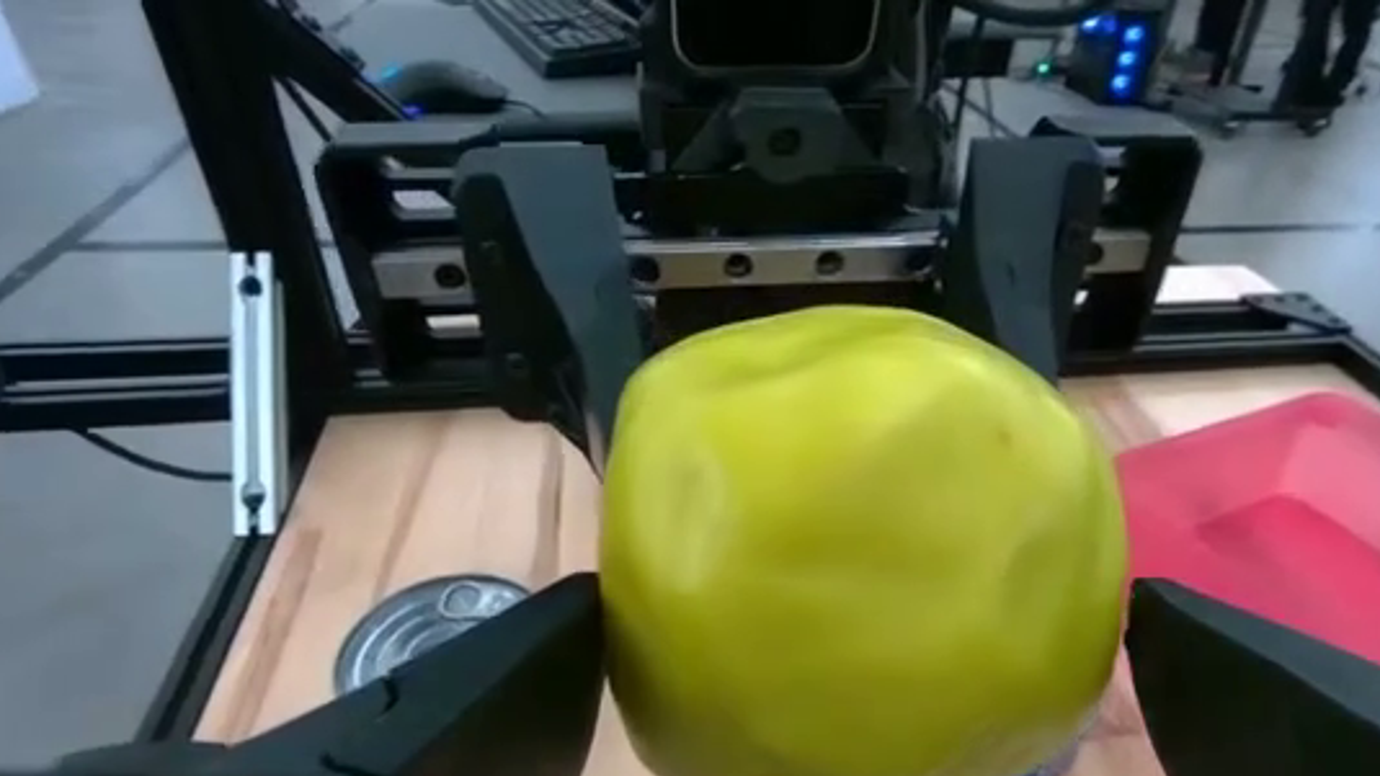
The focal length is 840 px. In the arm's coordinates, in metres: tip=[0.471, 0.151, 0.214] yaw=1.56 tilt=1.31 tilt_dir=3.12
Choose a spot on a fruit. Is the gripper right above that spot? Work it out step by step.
Fruit: pixel (867, 537)
Spot straight below the gripper: (871, 609)
Error right in the image ≈ -0.003 m
Error up in the image ≈ -0.011 m (as if seen from straight overhead; perspective puts the point's pixel above the landing spot)
Image right, in the arm's axes = (cos(yaw), sin(yaw)) = (cos(1.56), sin(1.56)) = (0.011, 1.000)
Image up, in the arm's axes = (-sin(yaw), cos(yaw)) = (-1.000, 0.011)
Move = error right * image right + error up * image up = -0.003 * (0.011, 1.000) + (-0.011) * (-1.000, 0.011) = (0.011, -0.003) m
New position = tip + move = (0.471, 0.151) + (0.011, -0.003) = (0.482, 0.148) m
Distance to move = sqrt(0.011^2 + (-0.003)^2) = 0.011 m
Lined up (within 0.02 m)? 0.011 < 0.02, so yes
